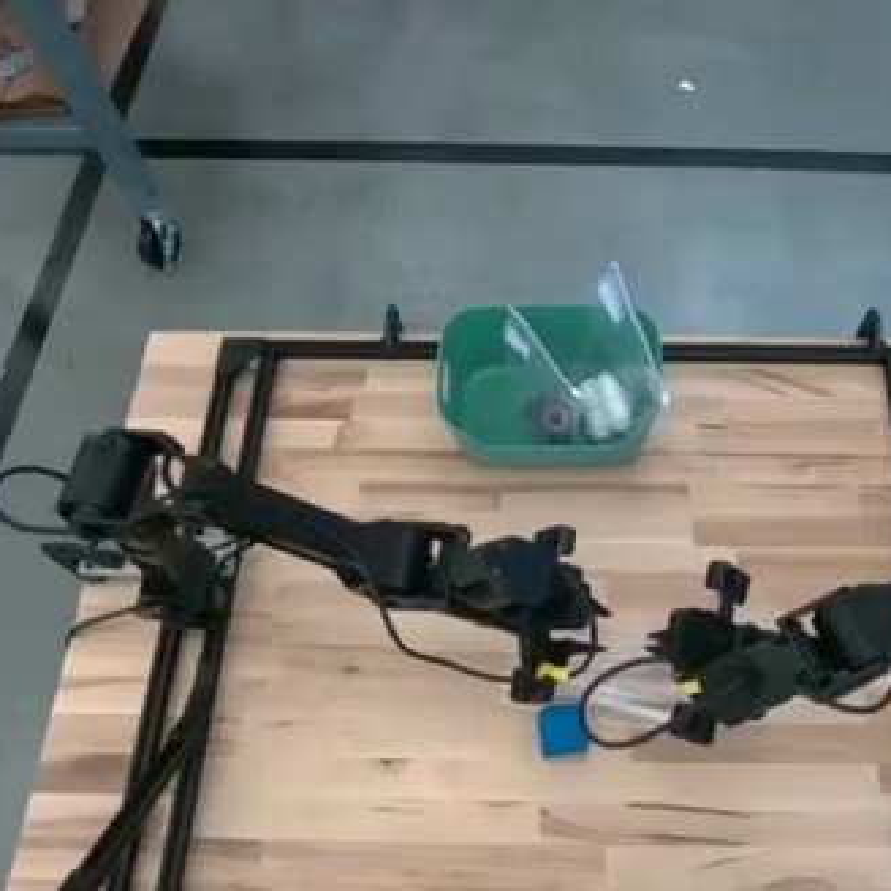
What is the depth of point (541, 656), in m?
0.864
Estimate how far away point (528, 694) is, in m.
0.837
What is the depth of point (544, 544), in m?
0.906
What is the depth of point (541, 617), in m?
0.823
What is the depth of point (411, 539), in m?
0.787
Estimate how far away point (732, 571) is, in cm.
88.0
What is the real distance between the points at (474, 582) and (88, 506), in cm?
31.4
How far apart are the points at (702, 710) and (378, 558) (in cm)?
34.5
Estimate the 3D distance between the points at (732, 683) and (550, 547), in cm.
24.7
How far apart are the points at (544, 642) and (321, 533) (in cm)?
25.3
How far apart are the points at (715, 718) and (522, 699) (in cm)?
19.3
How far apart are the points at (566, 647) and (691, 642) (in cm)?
13.2
